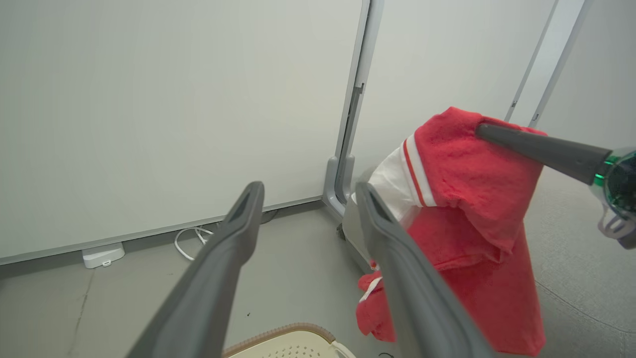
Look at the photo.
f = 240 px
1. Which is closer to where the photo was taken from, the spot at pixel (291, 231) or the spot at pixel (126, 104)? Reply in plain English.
When the spot at pixel (291, 231) and the spot at pixel (126, 104) are compared by distance to the camera, the closer is the spot at pixel (126, 104).
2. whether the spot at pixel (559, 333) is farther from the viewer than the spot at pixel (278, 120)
no
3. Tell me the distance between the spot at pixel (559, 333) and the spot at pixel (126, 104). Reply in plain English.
In the real scene, the spot at pixel (559, 333) and the spot at pixel (126, 104) are separated by 0.837 metres, point to point.
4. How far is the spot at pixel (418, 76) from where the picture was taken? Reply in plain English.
The distance between the lens and the spot at pixel (418, 76) is 0.888 metres.
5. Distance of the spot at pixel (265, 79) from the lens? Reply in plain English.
The spot at pixel (265, 79) lies at roughly 0.641 metres from the camera.
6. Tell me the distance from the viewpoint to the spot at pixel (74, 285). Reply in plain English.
Along the camera's viewing axis, the spot at pixel (74, 285) is 0.568 metres out.
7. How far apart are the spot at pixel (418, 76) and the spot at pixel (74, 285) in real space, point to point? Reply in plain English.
The spot at pixel (418, 76) and the spot at pixel (74, 285) sit about 1.206 metres from each other.
